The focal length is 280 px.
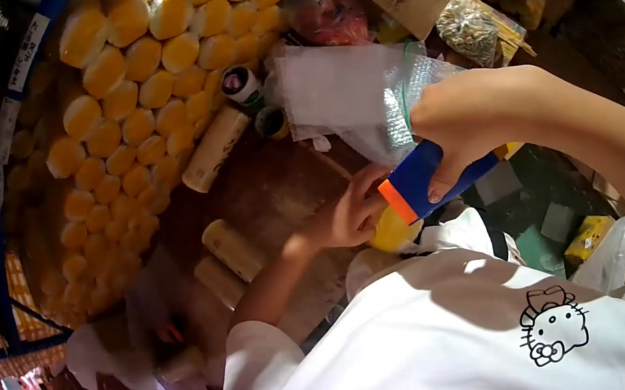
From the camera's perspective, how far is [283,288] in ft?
1.247

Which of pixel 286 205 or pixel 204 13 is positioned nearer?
pixel 204 13

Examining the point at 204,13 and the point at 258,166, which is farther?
the point at 258,166

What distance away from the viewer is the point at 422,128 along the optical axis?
0.189 m

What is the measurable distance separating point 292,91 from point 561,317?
60.4 cm

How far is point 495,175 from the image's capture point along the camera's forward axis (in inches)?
44.27

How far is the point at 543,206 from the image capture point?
106.7cm

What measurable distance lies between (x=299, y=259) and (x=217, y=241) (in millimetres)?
373

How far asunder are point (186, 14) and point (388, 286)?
57.0 cm

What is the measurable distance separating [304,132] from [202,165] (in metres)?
0.302

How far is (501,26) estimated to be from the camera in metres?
0.513

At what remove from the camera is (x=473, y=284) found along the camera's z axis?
26.5 centimetres

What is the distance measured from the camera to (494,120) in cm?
13.1

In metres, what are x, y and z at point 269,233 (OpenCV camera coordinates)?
(-0.114, 0.100, 0.719)

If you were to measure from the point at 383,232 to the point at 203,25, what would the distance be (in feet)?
1.678

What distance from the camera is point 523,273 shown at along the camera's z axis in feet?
0.746

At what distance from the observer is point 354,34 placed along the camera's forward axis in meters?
0.580

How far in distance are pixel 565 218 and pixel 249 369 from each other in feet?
5.215

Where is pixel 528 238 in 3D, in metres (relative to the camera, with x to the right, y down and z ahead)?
(1.055, 0.245, 1.078)

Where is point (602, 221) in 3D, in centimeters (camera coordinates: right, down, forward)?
(135.3, 17.8, 77.9)
